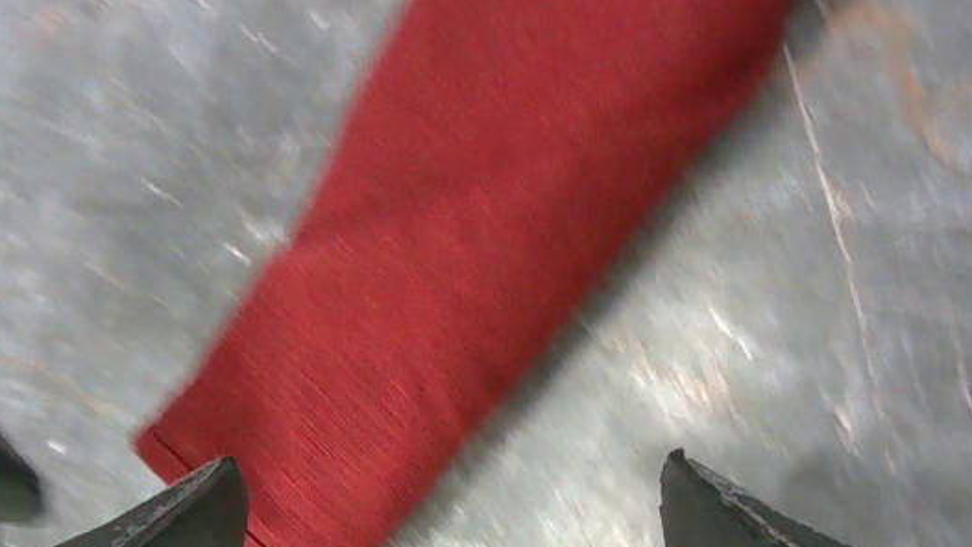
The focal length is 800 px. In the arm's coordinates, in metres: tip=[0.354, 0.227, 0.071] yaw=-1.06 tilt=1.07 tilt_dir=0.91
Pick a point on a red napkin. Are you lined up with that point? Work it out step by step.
Red napkin: pixel (581, 50)
Spot straight below the gripper: (600, 463)
Gap right in the image ≈ 0.008 m (measured parallel to the ground, though from here the point appears left of the landing spot)
Gap up in the image ≈ 0.094 m
Image right, in the arm's axes = (cos(yaw), sin(yaw)) = (cos(-1.06), sin(-1.06)) = (0.489, -0.872)
Image up, in the arm's axes = (-sin(yaw), cos(yaw)) = (0.872, 0.489)
Move = gap right * image right + gap up * image up = 0.008 * (0.489, -0.872) + 0.094 * (0.872, 0.489) = (0.086, 0.039) m
New position = tip + move = (0.354, 0.227) + (0.086, 0.039) = (0.440, 0.266) m
Length of the move = sqrt(0.086^2 + 0.039^2) = 0.094 m
Lined up (within 0.02 m)? 0.094 >= 0.02, so no
